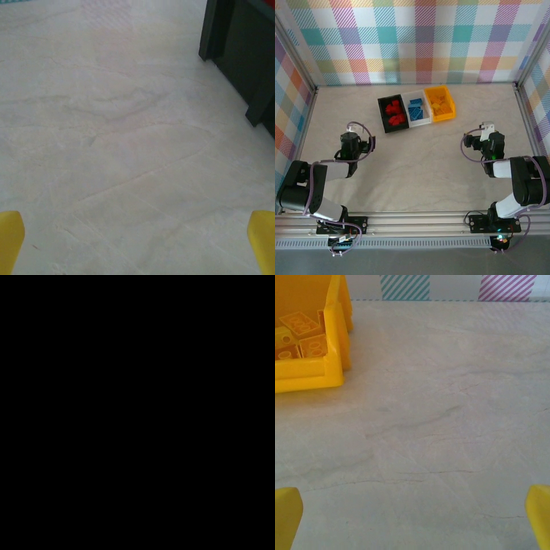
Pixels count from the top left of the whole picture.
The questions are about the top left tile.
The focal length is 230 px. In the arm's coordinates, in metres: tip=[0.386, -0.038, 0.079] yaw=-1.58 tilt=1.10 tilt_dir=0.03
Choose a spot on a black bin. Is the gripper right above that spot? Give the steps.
Black bin: pixel (263, 69)
Going straight down, the gripper lands at: (141, 252)
Gap right in the picture ≈ 0.093 m
Gap up in the picture ≈ 0.110 m
Picture right, in the arm's axes = (cos(yaw), sin(yaw)) = (cos(-1.58), sin(-1.58)) = (-0.009, -1.000)
Picture up, in the arm's axes = (-sin(yaw), cos(yaw)) = (1.000, -0.009)
Move = gap right × picture right + gap up × picture up = 0.093 × (-0.009, -1.000) + 0.110 × (1.000, -0.009) = (0.109, -0.094) m
Goal = tip + move = (0.386, -0.038) + (0.109, -0.094) = (0.495, -0.132) m
Distance to move = √(0.109² + (-0.094)²) = 0.144 m
Lined up (within 0.02 m)? 0.144 ≥ 0.02, so no
